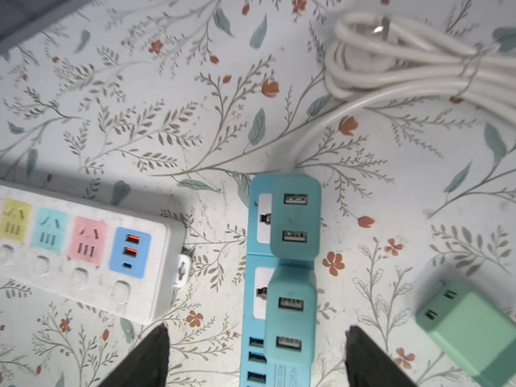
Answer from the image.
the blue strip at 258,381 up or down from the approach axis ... Down.
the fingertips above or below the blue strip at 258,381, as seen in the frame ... Above.
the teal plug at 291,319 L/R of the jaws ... Right.
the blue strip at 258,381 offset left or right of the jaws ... Right 0.2 cm.
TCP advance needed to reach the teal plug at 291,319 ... 2.0 cm.
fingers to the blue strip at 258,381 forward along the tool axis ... 3.3 cm.
